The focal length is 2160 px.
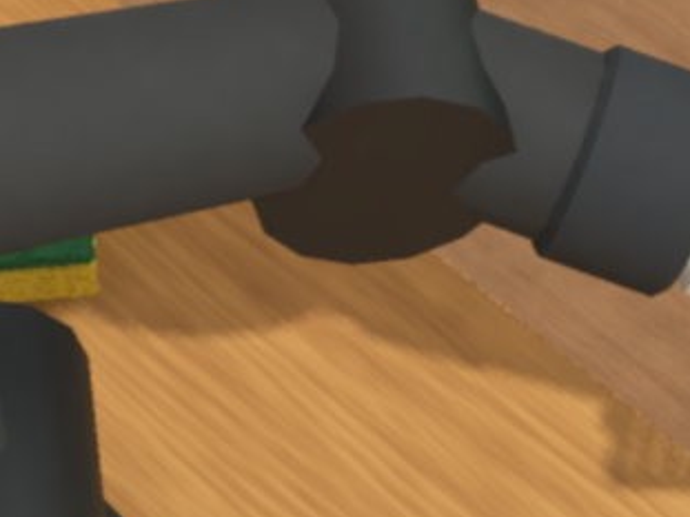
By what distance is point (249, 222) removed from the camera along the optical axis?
0.866m

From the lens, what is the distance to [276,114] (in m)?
0.639

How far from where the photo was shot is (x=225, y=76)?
628 mm

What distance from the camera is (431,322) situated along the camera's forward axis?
841 mm

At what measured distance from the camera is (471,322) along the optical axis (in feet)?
2.762

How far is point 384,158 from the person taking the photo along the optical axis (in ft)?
2.183

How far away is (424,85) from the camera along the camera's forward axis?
2.123 feet

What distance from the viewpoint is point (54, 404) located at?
65.6cm
